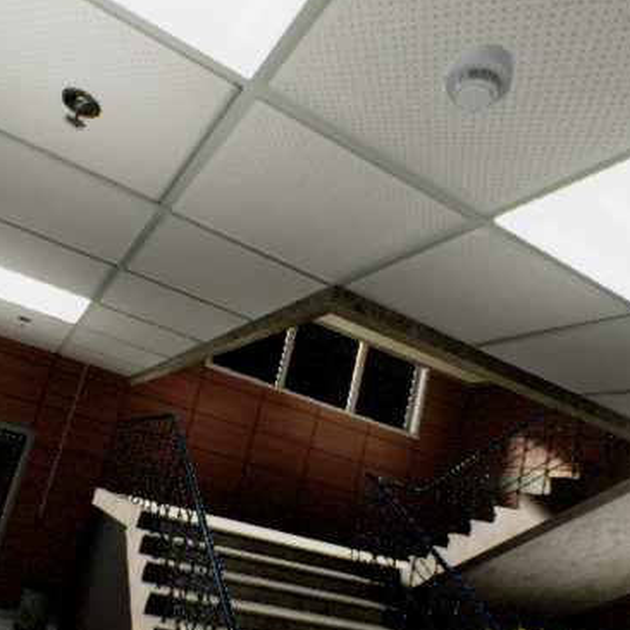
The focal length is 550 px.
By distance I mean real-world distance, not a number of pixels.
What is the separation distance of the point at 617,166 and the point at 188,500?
6.75m

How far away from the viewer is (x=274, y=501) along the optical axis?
26.2ft

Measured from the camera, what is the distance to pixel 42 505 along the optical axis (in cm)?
628

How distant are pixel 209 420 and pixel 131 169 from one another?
5.79 metres

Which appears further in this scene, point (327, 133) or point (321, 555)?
point (321, 555)

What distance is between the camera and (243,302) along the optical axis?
11.9ft

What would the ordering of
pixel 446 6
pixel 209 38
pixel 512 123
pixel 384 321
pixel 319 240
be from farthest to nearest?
pixel 384 321 > pixel 319 240 > pixel 512 123 > pixel 209 38 > pixel 446 6

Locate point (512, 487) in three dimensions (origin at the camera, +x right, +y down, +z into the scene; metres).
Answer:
(3.03, 2.77, 8.82)

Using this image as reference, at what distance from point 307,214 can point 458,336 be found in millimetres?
1412

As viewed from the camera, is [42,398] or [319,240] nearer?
[319,240]

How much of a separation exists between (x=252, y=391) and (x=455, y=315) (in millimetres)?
5422

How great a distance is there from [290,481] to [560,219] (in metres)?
6.79

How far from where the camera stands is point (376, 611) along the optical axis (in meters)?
5.14

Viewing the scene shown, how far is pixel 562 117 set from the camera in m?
1.75

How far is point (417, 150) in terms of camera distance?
1976mm

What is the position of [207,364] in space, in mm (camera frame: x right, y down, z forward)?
(-1579, 737, 7775)

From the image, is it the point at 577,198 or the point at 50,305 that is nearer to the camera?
the point at 577,198

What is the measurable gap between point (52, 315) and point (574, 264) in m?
4.36

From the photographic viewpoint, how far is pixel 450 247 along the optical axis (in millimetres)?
2500

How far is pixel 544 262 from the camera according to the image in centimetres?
248

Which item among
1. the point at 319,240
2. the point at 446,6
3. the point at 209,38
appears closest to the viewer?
the point at 446,6

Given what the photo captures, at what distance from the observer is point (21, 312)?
16.8 feet

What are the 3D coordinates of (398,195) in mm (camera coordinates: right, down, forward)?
(294, -428, 2224)
